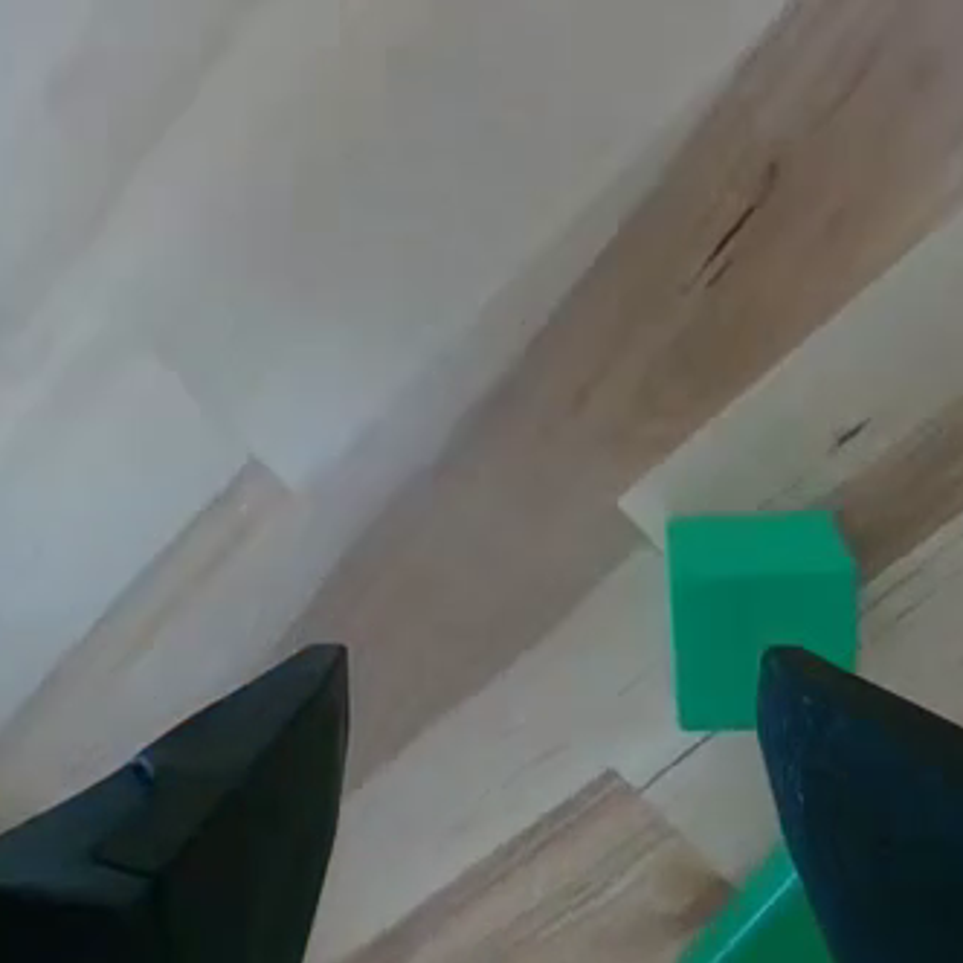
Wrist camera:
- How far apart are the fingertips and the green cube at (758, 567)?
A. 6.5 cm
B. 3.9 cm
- A. 6.5 cm
